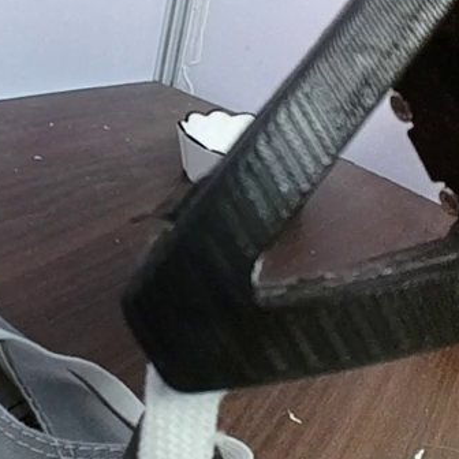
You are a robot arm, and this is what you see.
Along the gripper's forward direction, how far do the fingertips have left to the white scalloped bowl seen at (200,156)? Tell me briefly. That'd be 28.8cm.
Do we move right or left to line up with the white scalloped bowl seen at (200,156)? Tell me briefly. For the white scalloped bowl seen at (200,156), it's right.
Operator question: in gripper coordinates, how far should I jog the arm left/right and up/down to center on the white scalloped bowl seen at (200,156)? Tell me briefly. The gripper should go 2.2cm right and 4.2cm down.
